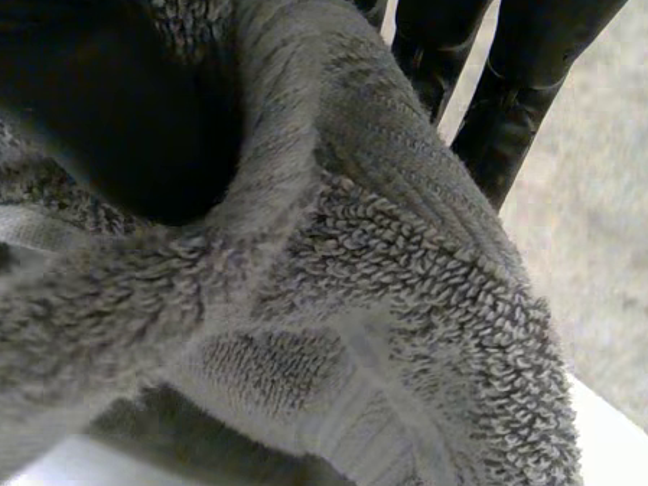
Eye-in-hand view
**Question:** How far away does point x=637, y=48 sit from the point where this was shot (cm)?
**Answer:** Roughly 62 centimetres.

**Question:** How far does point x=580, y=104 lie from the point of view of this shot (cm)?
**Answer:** About 65 centimetres.

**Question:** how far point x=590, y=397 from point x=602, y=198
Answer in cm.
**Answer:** The distance is about 23 centimetres.

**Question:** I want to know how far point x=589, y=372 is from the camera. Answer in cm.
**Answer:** 69 centimetres from the camera.

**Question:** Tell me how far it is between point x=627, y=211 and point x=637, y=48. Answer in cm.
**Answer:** It's about 17 centimetres.

